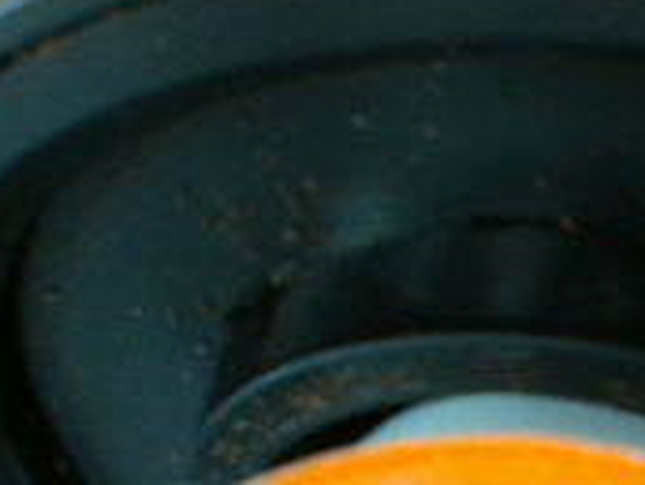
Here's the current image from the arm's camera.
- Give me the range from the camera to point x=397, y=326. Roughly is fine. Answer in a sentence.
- Along the camera's viewing axis, point x=397, y=326 is 7 cm out.
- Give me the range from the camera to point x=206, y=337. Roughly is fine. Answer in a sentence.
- Along the camera's viewing axis, point x=206, y=337 is 9 cm out.
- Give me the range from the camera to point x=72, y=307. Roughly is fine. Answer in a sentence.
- Along the camera's viewing axis, point x=72, y=307 is 9 cm out.
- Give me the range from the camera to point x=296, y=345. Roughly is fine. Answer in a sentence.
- Along the camera's viewing axis, point x=296, y=345 is 8 cm out.
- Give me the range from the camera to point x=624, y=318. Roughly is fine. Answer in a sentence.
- Along the camera's viewing axis, point x=624, y=318 is 7 cm out.
